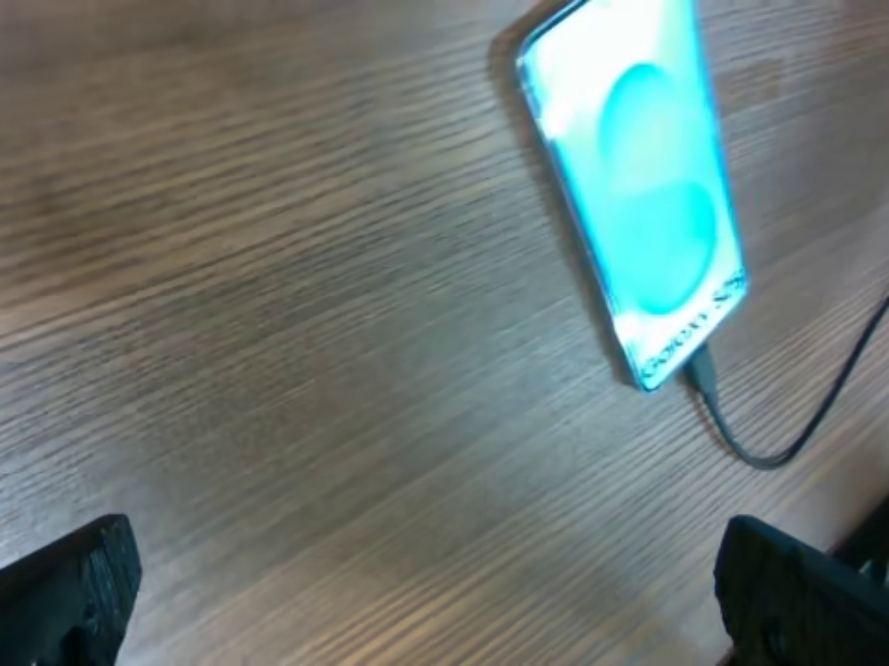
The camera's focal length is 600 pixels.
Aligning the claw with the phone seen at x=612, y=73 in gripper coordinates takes 5.4 cm to the right and 6.4 cm up.
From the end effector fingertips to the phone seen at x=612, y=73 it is 15.0 cm.
